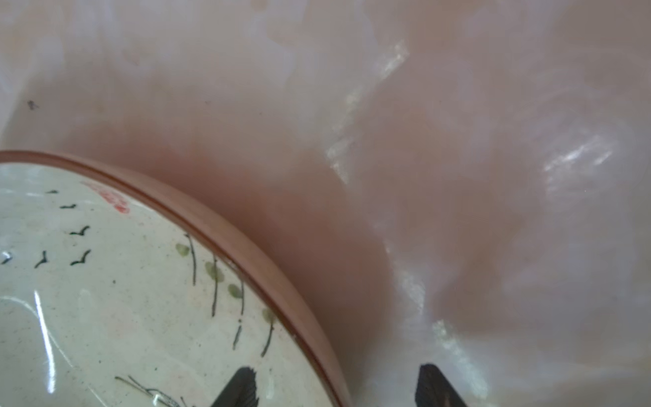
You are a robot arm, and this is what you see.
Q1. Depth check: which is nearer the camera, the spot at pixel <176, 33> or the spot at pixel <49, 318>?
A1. the spot at pixel <176, 33>

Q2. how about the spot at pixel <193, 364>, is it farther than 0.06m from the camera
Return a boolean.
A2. true

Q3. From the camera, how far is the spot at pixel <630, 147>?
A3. 0.073m

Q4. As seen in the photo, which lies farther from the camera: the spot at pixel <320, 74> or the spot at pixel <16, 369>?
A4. the spot at pixel <16, 369>

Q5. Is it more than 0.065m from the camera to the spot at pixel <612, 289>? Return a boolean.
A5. true

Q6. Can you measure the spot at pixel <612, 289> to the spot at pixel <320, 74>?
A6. 0.092m

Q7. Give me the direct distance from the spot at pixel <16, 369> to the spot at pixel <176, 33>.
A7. 0.155m

